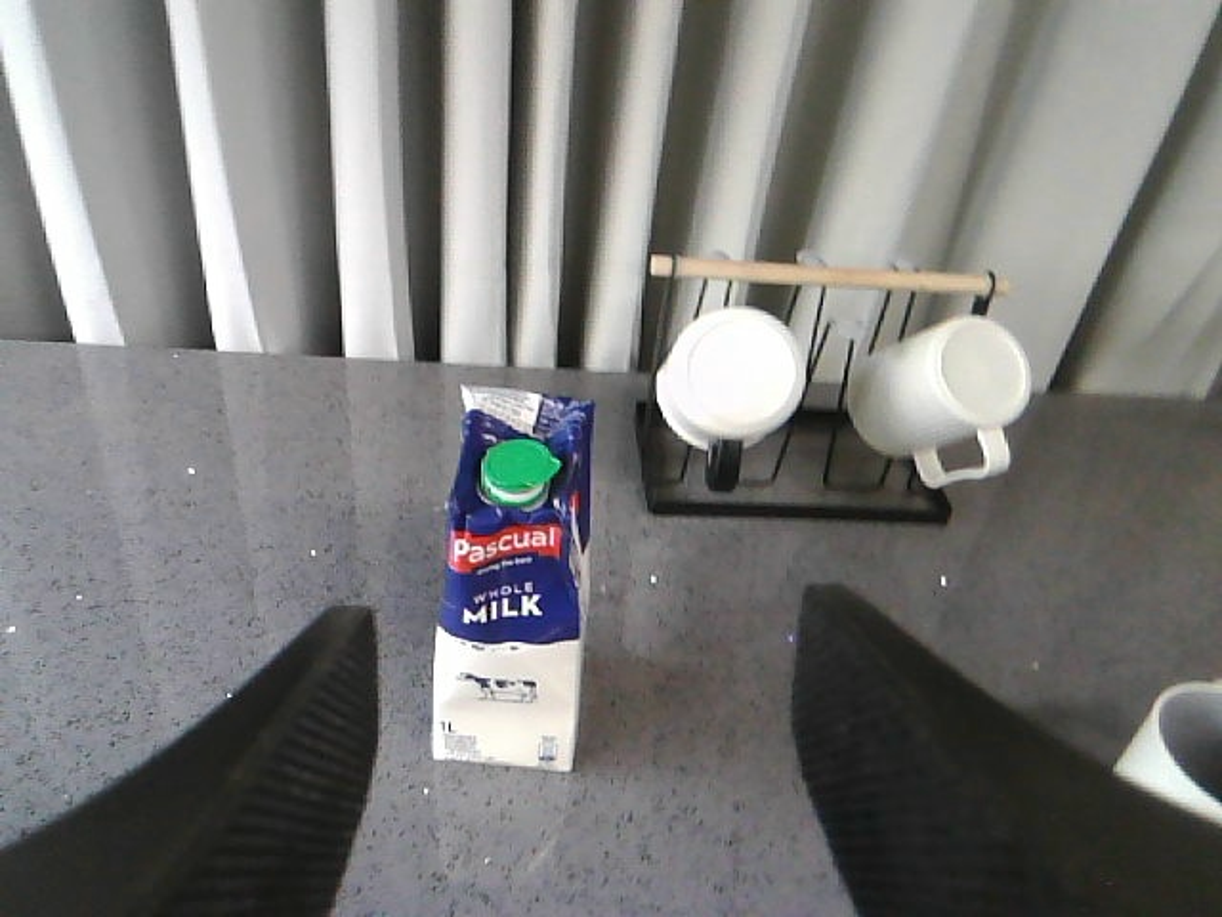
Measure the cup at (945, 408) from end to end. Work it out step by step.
Real size ≈ 11.6 cm
Edges: (871, 444), (1028, 370)
Size in pixels = √((1028 - 871)² + (444 - 370)²) = 174 px
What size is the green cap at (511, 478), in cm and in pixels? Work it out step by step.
Real size ≈ 3.3 cm
Edges: (496, 503), (535, 440)
Size in pixels = √((535 - 496)² + (503 - 440)²) = 74 px
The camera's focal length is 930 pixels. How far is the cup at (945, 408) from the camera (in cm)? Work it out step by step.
Depth = focal length · real size / size in pixels = 930 · 11.6 / 174 = 62.0 cm
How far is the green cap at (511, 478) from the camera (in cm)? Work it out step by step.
Depth = focal length · real size / size in pixels = 930 · 3.3 / 74 = 41.5 cm
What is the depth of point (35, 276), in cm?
79.7
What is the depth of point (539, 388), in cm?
80.4
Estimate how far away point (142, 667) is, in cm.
53.8
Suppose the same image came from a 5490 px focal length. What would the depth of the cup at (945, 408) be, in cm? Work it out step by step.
Depth = focal length · real size / size in pixels = 5490 · 11.6 / 174 = 366.0 cm
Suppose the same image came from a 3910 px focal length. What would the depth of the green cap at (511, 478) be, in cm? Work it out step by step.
Depth = focal length · real size / size in pixels = 3910 · 3.3 / 74 = 174.4 cm
